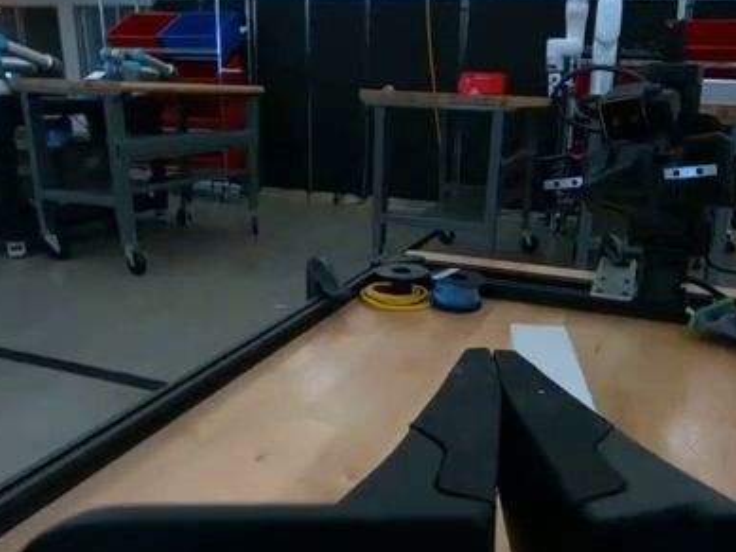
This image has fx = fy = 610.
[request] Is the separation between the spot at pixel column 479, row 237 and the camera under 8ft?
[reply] no
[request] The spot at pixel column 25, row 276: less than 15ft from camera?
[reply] yes
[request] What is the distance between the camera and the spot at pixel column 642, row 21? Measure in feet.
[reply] 12
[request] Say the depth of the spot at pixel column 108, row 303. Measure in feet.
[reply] 9
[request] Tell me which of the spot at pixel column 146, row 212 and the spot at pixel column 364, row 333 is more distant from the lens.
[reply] spot at pixel column 146, row 212
